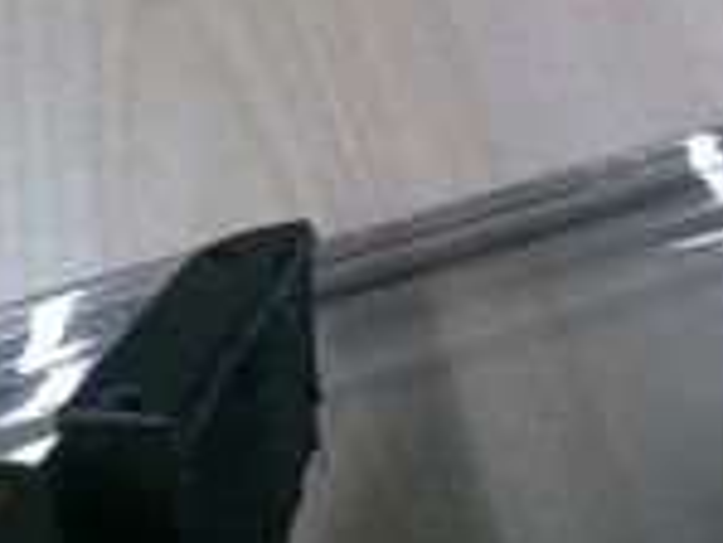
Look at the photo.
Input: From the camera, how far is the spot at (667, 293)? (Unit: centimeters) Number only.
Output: 12.4
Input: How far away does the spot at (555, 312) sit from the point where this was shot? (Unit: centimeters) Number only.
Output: 12.4
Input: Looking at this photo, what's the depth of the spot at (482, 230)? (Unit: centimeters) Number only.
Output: 12.9
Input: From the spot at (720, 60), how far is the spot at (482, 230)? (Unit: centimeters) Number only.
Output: 4.1
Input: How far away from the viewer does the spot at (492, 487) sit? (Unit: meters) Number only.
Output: 0.118
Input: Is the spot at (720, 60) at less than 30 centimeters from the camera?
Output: yes
